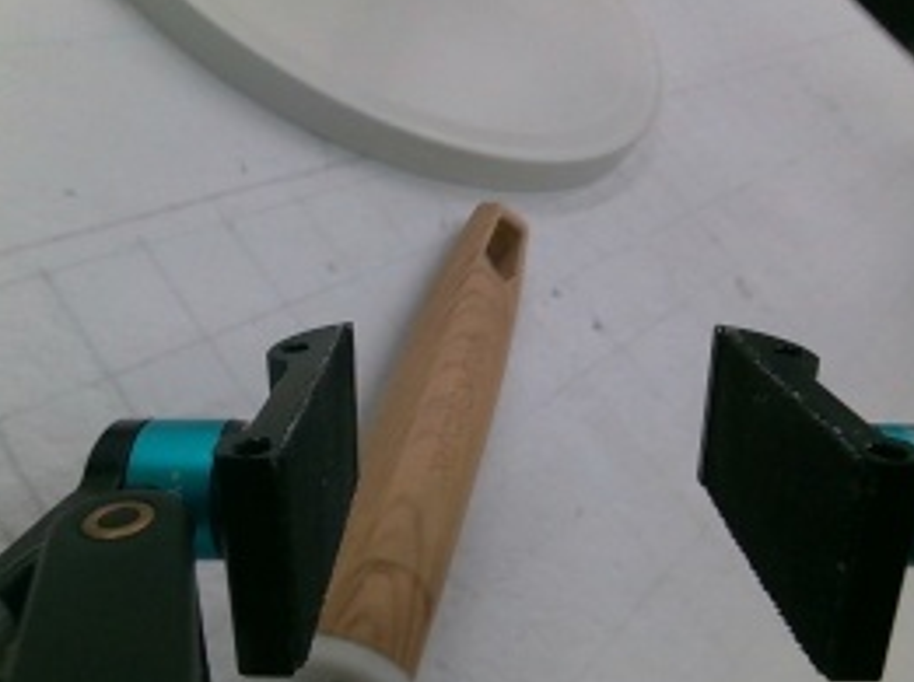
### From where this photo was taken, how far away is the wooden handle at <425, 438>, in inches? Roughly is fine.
About 6 in

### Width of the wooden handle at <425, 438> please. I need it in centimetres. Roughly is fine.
About 2 cm

